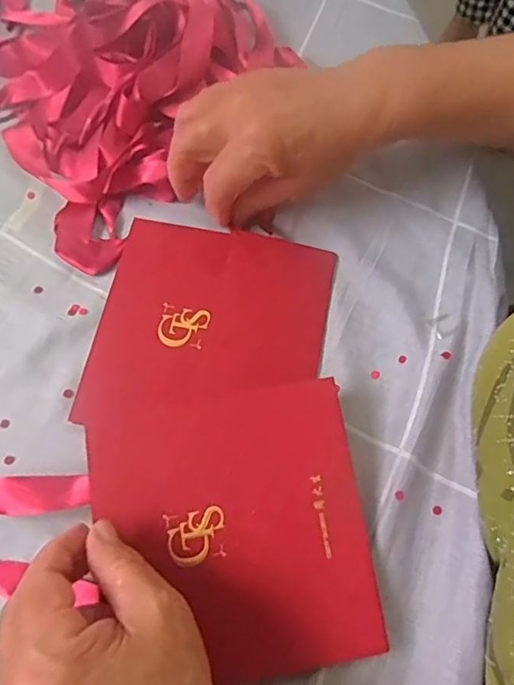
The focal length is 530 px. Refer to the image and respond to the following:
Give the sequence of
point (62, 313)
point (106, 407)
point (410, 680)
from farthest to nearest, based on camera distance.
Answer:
point (62, 313), point (106, 407), point (410, 680)

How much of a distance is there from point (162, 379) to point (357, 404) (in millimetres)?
117

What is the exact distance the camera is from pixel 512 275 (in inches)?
49.57

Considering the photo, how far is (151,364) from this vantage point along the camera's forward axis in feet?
1.081

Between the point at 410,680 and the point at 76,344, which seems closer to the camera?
the point at 410,680

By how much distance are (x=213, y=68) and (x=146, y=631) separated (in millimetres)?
360

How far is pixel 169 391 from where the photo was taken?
318 mm

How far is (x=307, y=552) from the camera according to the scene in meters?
0.278

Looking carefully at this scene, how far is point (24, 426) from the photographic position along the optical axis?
335 millimetres

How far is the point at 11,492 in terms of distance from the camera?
0.299 m

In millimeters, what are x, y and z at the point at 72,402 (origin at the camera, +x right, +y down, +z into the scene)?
(-111, 36, 336)

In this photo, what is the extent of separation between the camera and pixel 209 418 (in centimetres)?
30.5

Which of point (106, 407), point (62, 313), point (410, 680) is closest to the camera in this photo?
point (410, 680)

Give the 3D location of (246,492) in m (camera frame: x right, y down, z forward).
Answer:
(-0.005, 0.080, 0.290)

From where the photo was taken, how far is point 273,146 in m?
0.291

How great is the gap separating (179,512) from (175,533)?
0.033 feet

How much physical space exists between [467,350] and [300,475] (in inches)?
5.07

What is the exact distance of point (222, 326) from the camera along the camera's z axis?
0.335m

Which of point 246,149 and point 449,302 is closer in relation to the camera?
point 246,149

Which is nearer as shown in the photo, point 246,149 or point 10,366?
point 246,149

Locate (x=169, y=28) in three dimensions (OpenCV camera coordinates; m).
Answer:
(-0.065, -0.234, 0.393)

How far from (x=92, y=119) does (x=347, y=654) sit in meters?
0.370

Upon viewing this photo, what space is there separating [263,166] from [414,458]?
0.605ft
